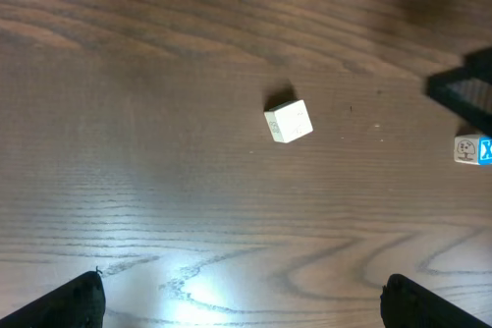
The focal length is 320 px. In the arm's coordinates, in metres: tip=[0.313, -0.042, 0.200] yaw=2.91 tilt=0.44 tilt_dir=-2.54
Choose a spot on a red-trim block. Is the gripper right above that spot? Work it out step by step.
Red-trim block: at (288, 120)
Where the gripper would land: (174, 183)
Gap right in the picture ≈ 0.096 m
Gap up in the picture ≈ 0.059 m
Picture right, in the arm's axes = (cos(yaw), sin(yaw)) = (cos(2.91), sin(2.91)) = (-0.973, 0.230)
Picture up, in the arm's axes = (-sin(yaw), cos(yaw)) = (-0.230, -0.973)
Move = gap right * picture right + gap up * picture up = 0.096 * (-0.973, 0.230) + 0.059 * (-0.230, -0.973) = (-0.107, -0.035) m
Target = tip + move = (0.313, -0.042) + (-0.107, -0.035) = (0.206, -0.077) m
Length of the move = sqrt((-0.107)^2 + (-0.035)^2) = 0.113 m
Lined up (within 0.02 m)? 0.113 >= 0.02, so no
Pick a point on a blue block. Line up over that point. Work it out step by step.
Blue block: at (488, 152)
Where the gripper would land: (174, 183)
Gap right in the picture ≈ 0.341 m
Gap up in the picture ≈ 0.030 m
Picture right, in the arm's axes = (cos(yaw), sin(yaw)) = (cos(2.91), sin(2.91)) = (-0.973, 0.230)
Picture up, in the arm's axes = (-sin(yaw), cos(yaw)) = (-0.230, -0.973)
Move = gap right * picture right + gap up * picture up = 0.341 * (-0.973, 0.230) + 0.030 * (-0.230, -0.973) = (-0.339, 0.049) m
Target = tip + move = (0.313, -0.042) + (-0.339, 0.049) = (-0.026, 0.007) m
Length of the move = sqrt((-0.339)^2 + 0.049^2) = 0.343 m
Lined up before the move (within 0.02 m)? 0.343 >= 0.02, so no
